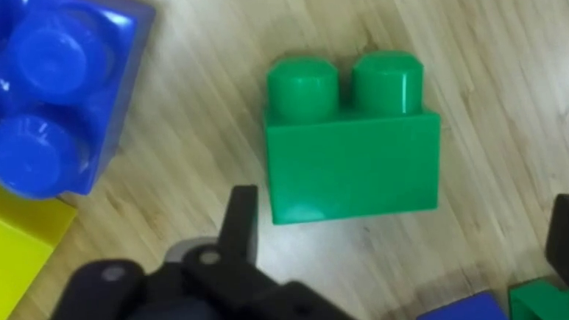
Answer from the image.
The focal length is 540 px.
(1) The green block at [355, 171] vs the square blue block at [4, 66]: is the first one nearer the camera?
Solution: no
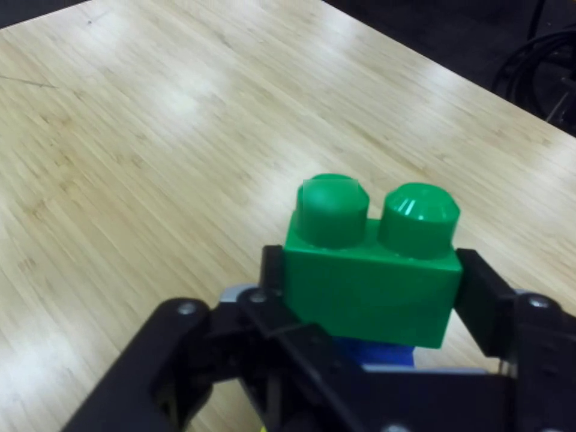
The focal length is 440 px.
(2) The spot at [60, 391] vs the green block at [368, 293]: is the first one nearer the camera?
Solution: no
